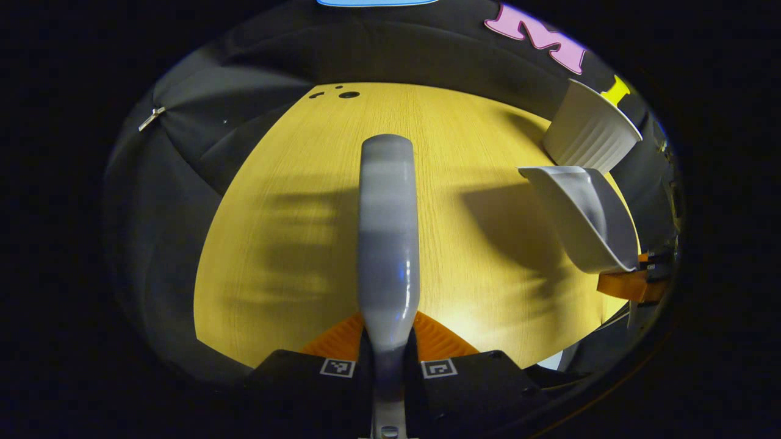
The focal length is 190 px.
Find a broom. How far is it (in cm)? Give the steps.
Location: (388, 231)
Opposite edges: (358, 286), (419, 286)
Size in the image = 419 - 358 = 61 px
Real size ≈ 3.3 cm
Distance from the camera = focal length · real size / size in the image = 190 · 3.3 / 61 = 10.3 cm
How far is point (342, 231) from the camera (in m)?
0.219
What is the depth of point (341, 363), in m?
0.060
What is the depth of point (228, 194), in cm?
24.5
